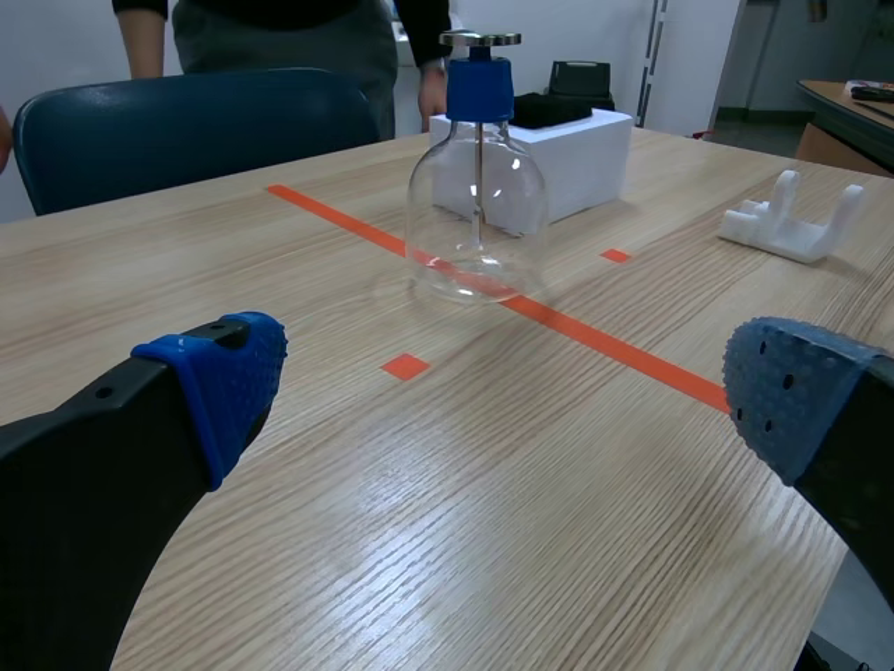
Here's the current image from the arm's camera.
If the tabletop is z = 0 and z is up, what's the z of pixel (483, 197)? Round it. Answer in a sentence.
It's 7 cm up.

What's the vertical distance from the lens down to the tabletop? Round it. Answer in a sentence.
The camera is at 18 cm.

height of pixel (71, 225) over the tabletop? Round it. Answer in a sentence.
It's 0 cm up.

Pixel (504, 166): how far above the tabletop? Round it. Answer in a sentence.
It's 9 cm up.

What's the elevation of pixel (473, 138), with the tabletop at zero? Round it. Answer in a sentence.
It's 10 cm up.

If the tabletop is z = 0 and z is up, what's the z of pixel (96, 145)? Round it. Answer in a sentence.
Its height is 3 cm.

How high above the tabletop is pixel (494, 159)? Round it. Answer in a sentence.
Its height is 9 cm.

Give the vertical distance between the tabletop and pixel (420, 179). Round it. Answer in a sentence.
Its height is 8 cm.

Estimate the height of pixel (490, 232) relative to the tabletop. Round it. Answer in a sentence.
Its height is 5 cm.

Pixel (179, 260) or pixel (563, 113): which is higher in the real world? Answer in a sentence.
It's pixel (563, 113).

